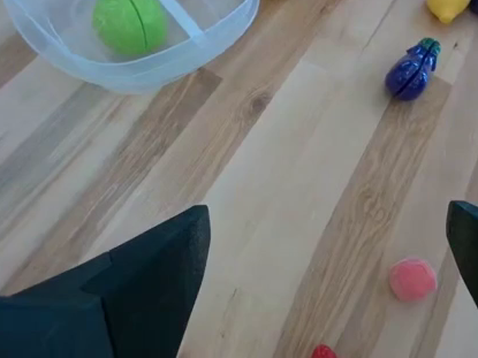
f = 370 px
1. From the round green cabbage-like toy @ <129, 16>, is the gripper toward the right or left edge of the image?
right
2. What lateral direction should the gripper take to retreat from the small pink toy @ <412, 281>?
left
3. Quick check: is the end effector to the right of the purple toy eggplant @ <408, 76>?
no
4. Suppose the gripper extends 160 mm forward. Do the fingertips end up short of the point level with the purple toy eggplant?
yes
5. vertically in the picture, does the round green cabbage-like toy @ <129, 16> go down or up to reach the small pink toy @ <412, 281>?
down
